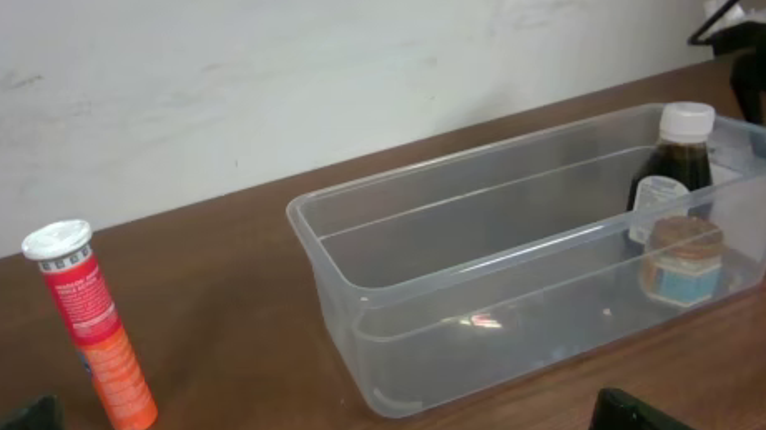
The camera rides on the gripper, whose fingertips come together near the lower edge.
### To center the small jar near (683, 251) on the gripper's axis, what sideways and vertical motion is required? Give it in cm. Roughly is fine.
22 cm to the right, then 8 cm down

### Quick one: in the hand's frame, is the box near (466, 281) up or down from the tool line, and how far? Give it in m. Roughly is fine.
0.07 m down

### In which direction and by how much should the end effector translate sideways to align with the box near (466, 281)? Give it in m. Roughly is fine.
0.07 m to the right

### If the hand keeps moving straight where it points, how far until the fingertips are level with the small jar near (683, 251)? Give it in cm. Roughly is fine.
22 cm

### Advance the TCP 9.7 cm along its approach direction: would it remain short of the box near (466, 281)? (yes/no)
yes

